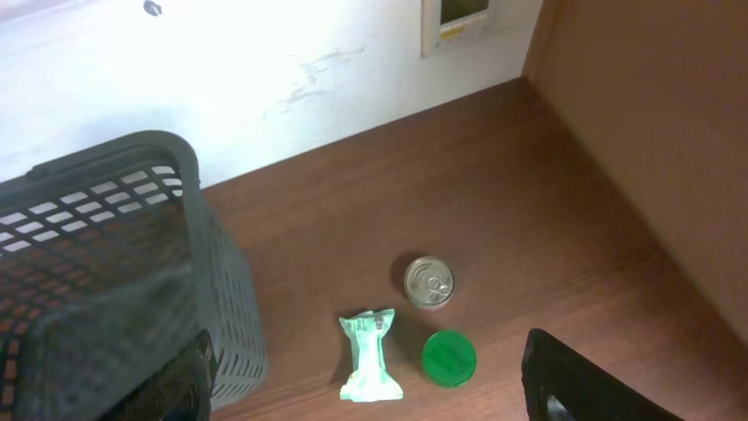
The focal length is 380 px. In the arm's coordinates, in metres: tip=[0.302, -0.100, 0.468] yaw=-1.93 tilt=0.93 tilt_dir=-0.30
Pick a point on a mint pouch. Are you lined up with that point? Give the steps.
Mint pouch: at (369, 386)
Going straight down, the gripper lands at: (402, 404)
Gap right in the image ≈ -0.042 m
Gap up in the image ≈ 0.021 m
Image right, in the arm's axes = (cos(yaw), sin(yaw)) = (cos(-1.93), sin(-1.93)) = (-0.352, -0.936)
Image up, in the arm's axes = (-sin(yaw), cos(yaw)) = (0.936, -0.352)
Move = gap right × image right + gap up × image up = -0.042 × (-0.352, -0.936) + 0.021 × (0.936, -0.352) = (0.034, 0.032) m
Target = tip + move = (0.302, -0.100) + (0.034, 0.032) = (0.336, -0.068) m
Length of the move = √(0.034² + 0.032²) = 0.047 m
Lined up (within 0.02 m)? 0.047 ≥ 0.02, so no
